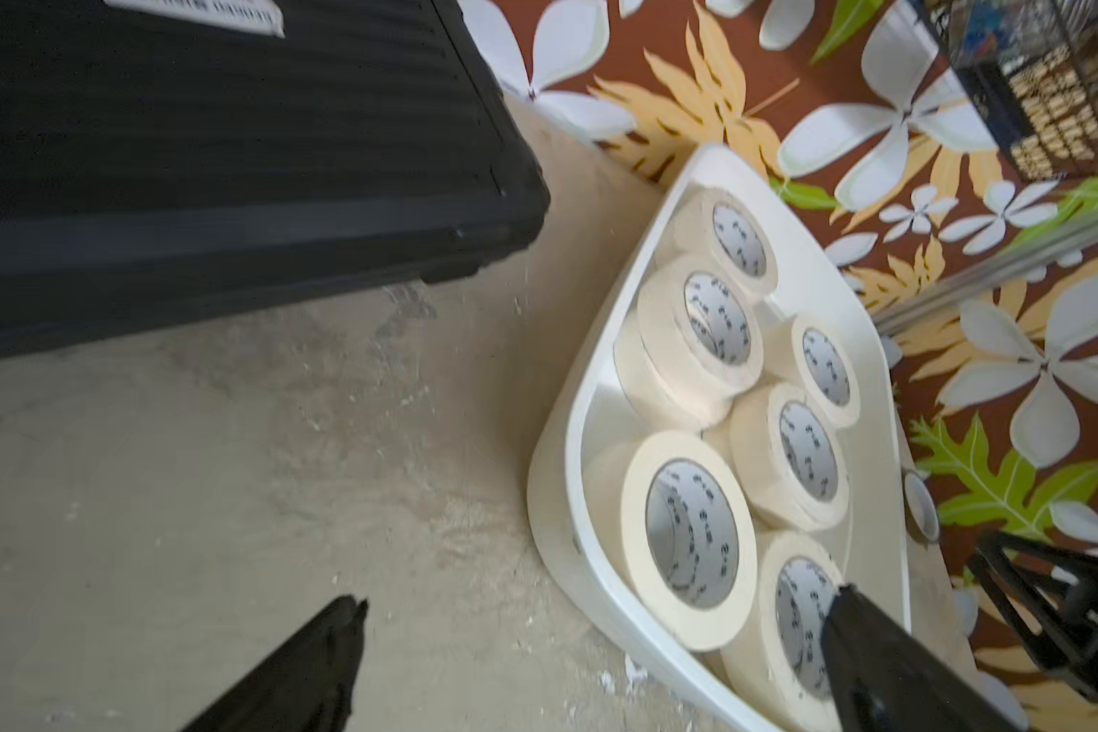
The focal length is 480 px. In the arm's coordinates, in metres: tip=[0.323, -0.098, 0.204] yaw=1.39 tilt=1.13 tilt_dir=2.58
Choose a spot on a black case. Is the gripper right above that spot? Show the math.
Black case: at (170, 171)
Spot straight below the gripper: (356, 641)
Error right in the image ≈ -0.122 m
Error up in the image ≈ 0.149 m
Image right, in the arm's axes = (cos(yaw), sin(yaw)) = (cos(1.39), sin(1.39)) = (0.180, 0.984)
Image up, in the arm's axes = (-sin(yaw), cos(yaw)) = (-0.984, 0.180)
Move = error right · image right + error up · image up = -0.122 · (0.180, 0.984) + 0.149 · (-0.984, 0.180) = (-0.169, -0.093) m
Goal = tip + move = (0.323, -0.098) + (-0.169, -0.093) = (0.154, -0.191) m
Length of the move = √((-0.169)² + (-0.093)²) = 0.193 m
Lined up (within 0.02 m)? 0.193 ≥ 0.02, so no
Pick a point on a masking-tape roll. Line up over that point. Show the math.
Masking-tape roll: at (805, 354)
Spot straight below the gripper: (356, 641)
Error right in the image ≈ 0.341 m
Error up in the image ≈ 0.231 m
Image right, in the arm's axes = (cos(yaw), sin(yaw)) = (cos(1.39), sin(1.39)) = (0.180, 0.984)
Image up, in the arm's axes = (-sin(yaw), cos(yaw)) = (-0.984, 0.180)
Move = error right · image right + error up · image up = 0.341 · (0.180, 0.984) + 0.231 · (-0.984, 0.180) = (-0.166, 0.377) m
Goal = tip + move = (0.323, -0.098) + (-0.166, 0.377) = (0.157, 0.279) m
Length of the move = √((-0.166)² + 0.377²) = 0.412 m
Lined up already (within 0.02 m)? 0.412 ≥ 0.02, so no
